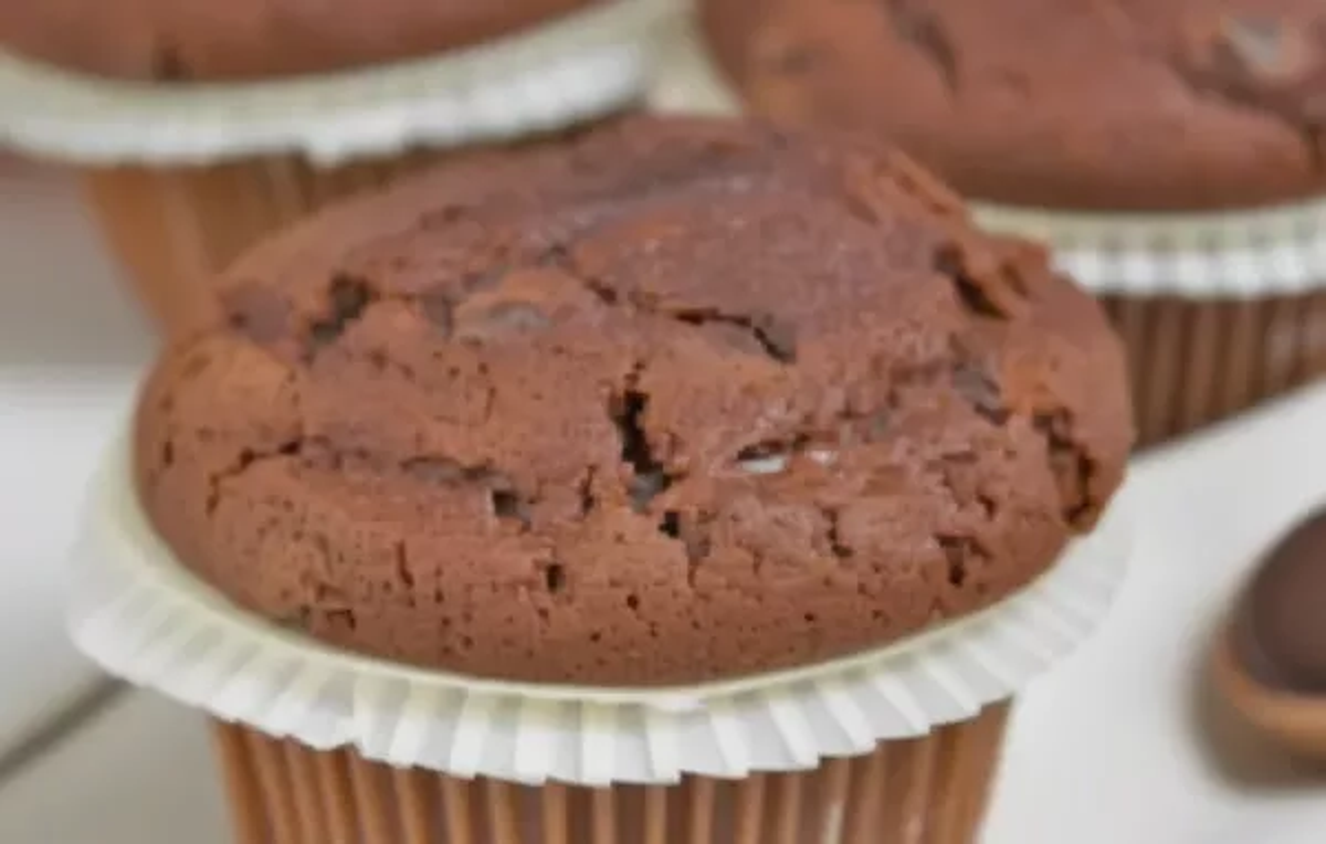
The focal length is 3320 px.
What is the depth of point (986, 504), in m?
0.239
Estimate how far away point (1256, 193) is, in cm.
31.1
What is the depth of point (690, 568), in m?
0.232
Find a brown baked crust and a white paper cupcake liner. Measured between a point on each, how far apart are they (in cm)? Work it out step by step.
Brown baked crust: pixel (633, 409), depth: about 23.7 cm
White paper cupcake liner: pixel (558, 719), depth: about 23.1 cm
Difference in the image plane: about 2.2 cm
Depth difference = 23.7 - 23.1 = 0.6 cm
Distance = sqrt(difference in the image plane^2 + depth difference^2) = sqrt(2.2^2 + 0.6^2) = 2.3 cm
